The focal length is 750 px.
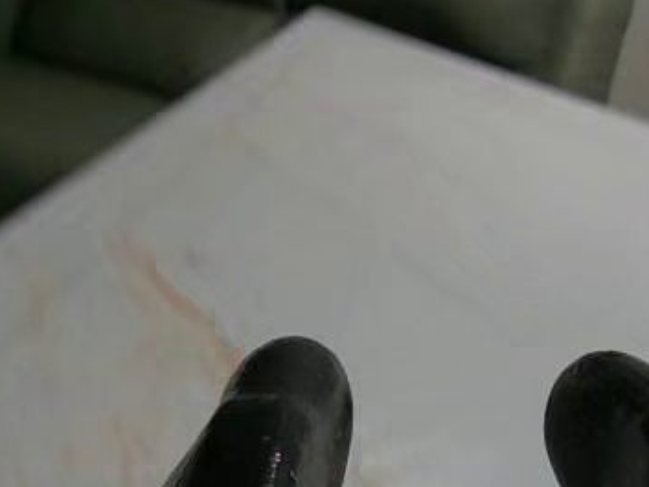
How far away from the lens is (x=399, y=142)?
495 mm

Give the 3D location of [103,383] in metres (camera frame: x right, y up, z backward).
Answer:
(-0.060, -0.039, -0.211)

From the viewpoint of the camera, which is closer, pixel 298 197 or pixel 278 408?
pixel 278 408

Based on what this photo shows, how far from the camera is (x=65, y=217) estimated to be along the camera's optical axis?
289mm

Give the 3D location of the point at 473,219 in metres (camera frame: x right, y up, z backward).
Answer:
(0.081, 0.012, -0.401)

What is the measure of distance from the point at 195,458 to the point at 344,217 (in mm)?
291

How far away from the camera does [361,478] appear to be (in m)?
0.201

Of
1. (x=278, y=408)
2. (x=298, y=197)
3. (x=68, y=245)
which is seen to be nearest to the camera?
(x=278, y=408)

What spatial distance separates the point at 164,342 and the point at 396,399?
75 mm

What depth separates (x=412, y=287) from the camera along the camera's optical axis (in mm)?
311

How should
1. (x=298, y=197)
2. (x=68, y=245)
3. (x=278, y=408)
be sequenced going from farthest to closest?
1. (x=298, y=197)
2. (x=68, y=245)
3. (x=278, y=408)

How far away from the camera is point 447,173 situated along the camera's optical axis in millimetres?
460

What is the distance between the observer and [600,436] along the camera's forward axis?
83mm

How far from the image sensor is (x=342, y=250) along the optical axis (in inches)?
12.80

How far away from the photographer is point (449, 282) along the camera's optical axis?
323 mm

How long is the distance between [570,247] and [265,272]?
0.193 meters

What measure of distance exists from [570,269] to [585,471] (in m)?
0.299

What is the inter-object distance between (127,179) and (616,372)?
27.5 centimetres

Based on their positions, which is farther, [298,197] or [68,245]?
[298,197]

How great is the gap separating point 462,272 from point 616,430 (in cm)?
25.8

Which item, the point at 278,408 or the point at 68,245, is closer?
the point at 278,408

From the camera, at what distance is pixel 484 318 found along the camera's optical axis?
11.83 inches

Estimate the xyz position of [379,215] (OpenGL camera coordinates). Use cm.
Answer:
(2.8, 1.2, -37.0)
